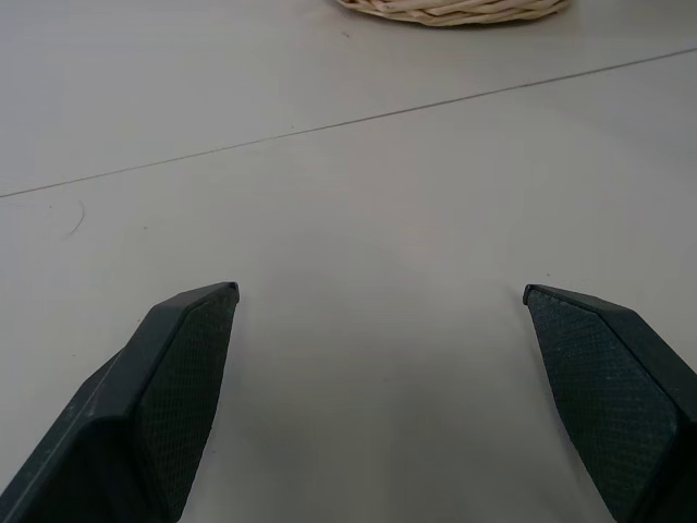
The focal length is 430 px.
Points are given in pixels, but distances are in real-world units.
distance from pixel (77, 194) to pixel (656, 381)	17.4 cm
farther target (pixel (486, 27), pixel (77, 194))	pixel (486, 27)
distance camera to pixel (330, 481)	8.3 cm
closer to camera (pixel (365, 111) vs pixel (459, 335))	pixel (459, 335)
range pixel (156, 317) to pixel (486, 27)	26.8 cm
estimated depth of pixel (656, 381)	6.1 cm
